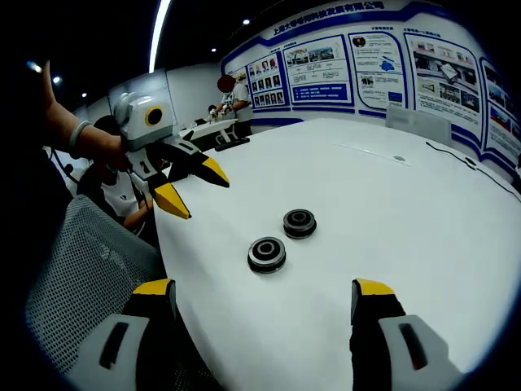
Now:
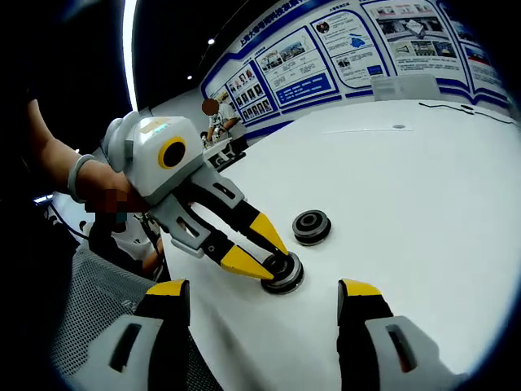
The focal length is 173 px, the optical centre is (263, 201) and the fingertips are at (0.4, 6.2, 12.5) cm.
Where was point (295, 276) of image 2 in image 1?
[278, 260]
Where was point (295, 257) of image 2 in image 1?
[282, 245]
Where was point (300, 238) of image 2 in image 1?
[288, 230]
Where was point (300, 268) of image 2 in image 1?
[284, 255]
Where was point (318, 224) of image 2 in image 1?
[306, 222]
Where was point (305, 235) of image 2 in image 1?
[293, 228]
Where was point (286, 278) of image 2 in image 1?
[270, 261]
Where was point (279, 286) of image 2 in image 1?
[263, 265]
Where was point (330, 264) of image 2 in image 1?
[309, 257]
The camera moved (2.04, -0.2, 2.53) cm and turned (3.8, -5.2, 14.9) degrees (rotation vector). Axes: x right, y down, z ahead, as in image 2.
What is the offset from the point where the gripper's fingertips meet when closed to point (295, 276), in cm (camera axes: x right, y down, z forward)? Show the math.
Match in image 1: (278, 260)
Lens distortion: small
With the camera's turn undone = (278, 260) rotated by (-3.8, 5.2, -14.9) degrees = (311, 266)
Parallax in x = 311 − 295 = 16 px
Pixels from centre = 311 − 263 = 48 px
Depth = (focal length × move right − pixels from centre × move ahead) / parallax = (173 × 2.04 − 48 × 2.53) / 16 = (352.92 − 121.44) / 16 = 231.48 / 16 = 14.5 cm
Right of the camera ≈ 2.9 cm
Down from the camera ≈ 6.8 cm
Offset = (right, down, depth) − fingertips = (2.9, 6.8, 14.5) − (0.4, 6.2, 12.5) = (2.5, 0.6, 2.0) cm
Between the fingers? no
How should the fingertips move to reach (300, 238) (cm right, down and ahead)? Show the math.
Match in image 1: (288, 230)
Lens distortion: small
With the camera's turn undone = (288, 230) rotated by (-3.8, 5.2, -14.9) degrees = (313, 233)
Parallax in x = 313 − 300 = 13 px
Pixels from centre = 313 − 263 = 50 px
Depth = (focal length × move right − pixels from centre × move ahead) / parallax = (173 × 2.04 − 50 × 2.53) / 13 = (352.92 − 126.5) / 13 = 226.42 / 13 = 17.4 cm
Right of the camera ≈ 3.9 cm
Down from the camera ≈ 3.8 cm
Offset = (right, down, depth) − fingertips = (3.9, 3.8, 17.4) − (0.4, 6.2, 12.5) = (3.5, -2.4, 4.9) cm
Between the fingers? no
